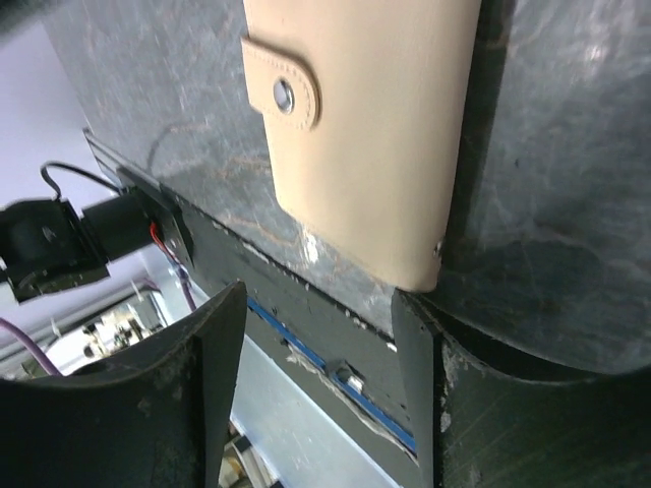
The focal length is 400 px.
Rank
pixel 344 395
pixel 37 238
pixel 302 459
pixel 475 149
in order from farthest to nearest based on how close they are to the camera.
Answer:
1. pixel 302 459
2. pixel 37 238
3. pixel 344 395
4. pixel 475 149

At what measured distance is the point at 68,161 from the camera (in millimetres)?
638

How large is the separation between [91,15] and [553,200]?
14.52 inches

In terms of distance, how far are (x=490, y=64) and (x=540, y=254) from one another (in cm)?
4.7

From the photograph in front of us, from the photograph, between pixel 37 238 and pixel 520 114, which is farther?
pixel 37 238

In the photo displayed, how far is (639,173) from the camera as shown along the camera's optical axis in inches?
2.95

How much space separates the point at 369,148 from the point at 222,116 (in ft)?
0.416

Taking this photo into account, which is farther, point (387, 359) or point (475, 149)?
point (387, 359)

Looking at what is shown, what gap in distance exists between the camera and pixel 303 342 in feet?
0.858

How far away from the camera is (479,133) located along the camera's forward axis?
0.319 feet

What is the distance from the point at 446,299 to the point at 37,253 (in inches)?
14.09

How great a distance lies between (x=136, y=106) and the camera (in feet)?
1.064

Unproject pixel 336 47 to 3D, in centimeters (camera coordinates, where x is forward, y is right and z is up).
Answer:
(9.9, 0.3, 4.9)

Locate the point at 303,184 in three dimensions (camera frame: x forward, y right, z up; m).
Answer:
(0.141, -0.007, 0.021)

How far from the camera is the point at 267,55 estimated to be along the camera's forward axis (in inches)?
4.62

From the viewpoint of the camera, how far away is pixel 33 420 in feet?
0.145

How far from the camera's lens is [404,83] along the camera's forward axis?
0.089 meters

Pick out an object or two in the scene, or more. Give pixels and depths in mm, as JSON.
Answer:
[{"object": "holder", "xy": [376, 132], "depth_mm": 102}]
